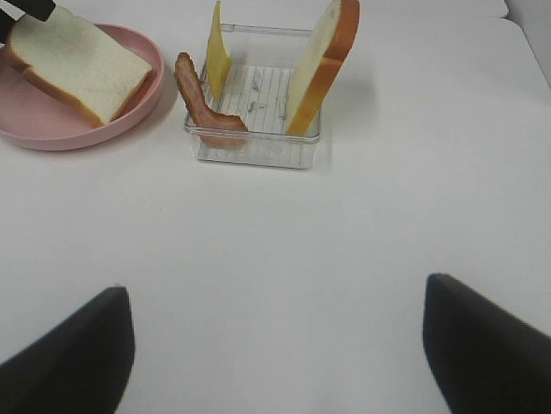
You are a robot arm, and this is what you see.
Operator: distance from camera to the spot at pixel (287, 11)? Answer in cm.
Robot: 65.1cm
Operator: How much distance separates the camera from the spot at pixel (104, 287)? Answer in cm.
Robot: 38.5cm
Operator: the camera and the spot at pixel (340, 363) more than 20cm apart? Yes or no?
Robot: yes
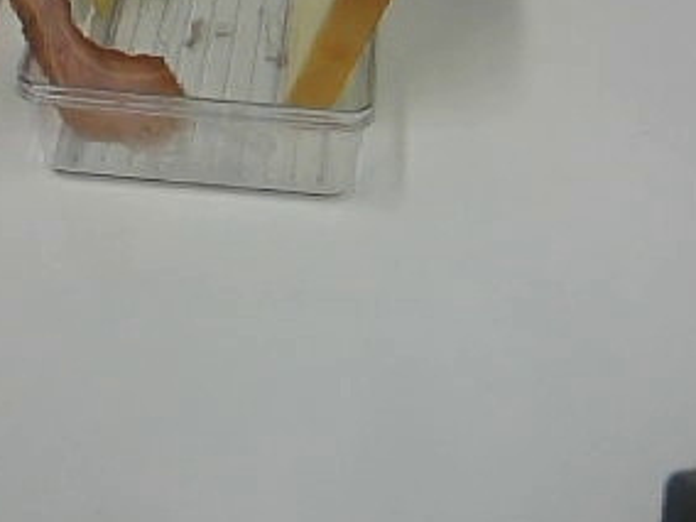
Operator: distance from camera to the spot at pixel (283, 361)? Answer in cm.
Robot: 42.1cm
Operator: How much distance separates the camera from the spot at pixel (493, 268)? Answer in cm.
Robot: 45.4cm
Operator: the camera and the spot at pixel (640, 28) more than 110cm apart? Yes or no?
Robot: no
